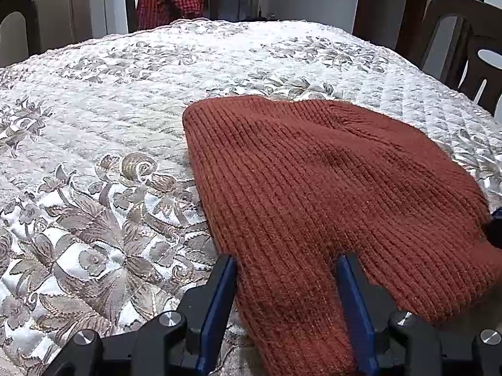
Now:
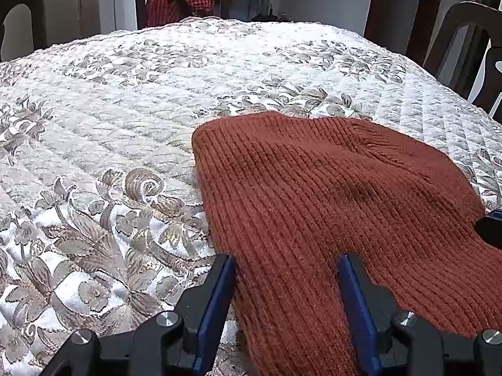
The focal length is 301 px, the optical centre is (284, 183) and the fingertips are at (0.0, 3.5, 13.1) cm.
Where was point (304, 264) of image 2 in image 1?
[283, 213]
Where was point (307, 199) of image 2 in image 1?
[286, 161]
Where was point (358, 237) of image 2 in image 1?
[334, 192]
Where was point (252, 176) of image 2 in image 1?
[237, 144]
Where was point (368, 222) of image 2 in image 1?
[342, 182]
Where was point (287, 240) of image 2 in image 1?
[269, 194]
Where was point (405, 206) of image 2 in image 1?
[377, 170]
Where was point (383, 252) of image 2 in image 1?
[358, 206]
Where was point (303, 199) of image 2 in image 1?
[283, 161]
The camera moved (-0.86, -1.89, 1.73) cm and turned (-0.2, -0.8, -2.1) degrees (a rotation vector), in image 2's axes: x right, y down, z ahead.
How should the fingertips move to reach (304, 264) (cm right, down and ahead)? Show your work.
Same point in image 1: (283, 213)
Lens distortion: small
With the camera's turn undone = (283, 213) rotated by (0.2, 0.8, 2.1) degrees = (286, 212)
Shift in y = 212 − 264 = -52 px
Pixels from centre = 212 − 183 = 29 px
Depth = (focal length × move down − pixels from centre × move ahead) / shift = (301 × (-1.89) − 29 × 1.73) / (-52) = (-568.89 − 50.17) / (-52) = -619.06 / (-52) = 11.9 cm
Right of the camera = (x − centre x) × depth / focal length = (304 − 284) × 11.9 / 301 = 0.8 cm
Down from the camera = (y − centre y) × depth / focal length = (264 − 183) × 11.9 / 301 = 3.2 cm
Offset = (right, down, depth) − fingertips = (0.8, 3.2, 11.9) − (0.0, 3.5, 13.1) = (0.8, -0.3, -1.2) cm
Between the fingers? yes
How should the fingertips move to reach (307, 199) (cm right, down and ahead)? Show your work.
Same point in image 1: (286, 161)
Lens distortion: small
With the camera's turn undone = (286, 161) rotated by (0.2, 0.8, 2.1) degrees = (291, 160)
Shift in y = 160 − 199 = -39 px
Pixels from centre = 160 − 183 = -23 px
Depth = (focal length × move down − pixels from centre × move ahead) / shift = (301 × (-1.89) − (-23) × 1.73) / (-39) = (-568.89 − (-39.79)) / (-39) = -529.1 / (-39) = 13.6 cm
Right of the camera = (x − centre x) × depth / focal length = (307 − 284) × 13.6 / 301 = 1.0 cm
Down from the camera = (y − centre y) × depth / focal length = (199 − 183) × 13.6 / 301 = 0.7 cm
Offset = (right, down, depth) − fingertips = (1.0, 0.7, 13.6) − (0.0, 3.5, 13.1) = (1.0, -2.8, 0.5) cm
Between the fingers? no
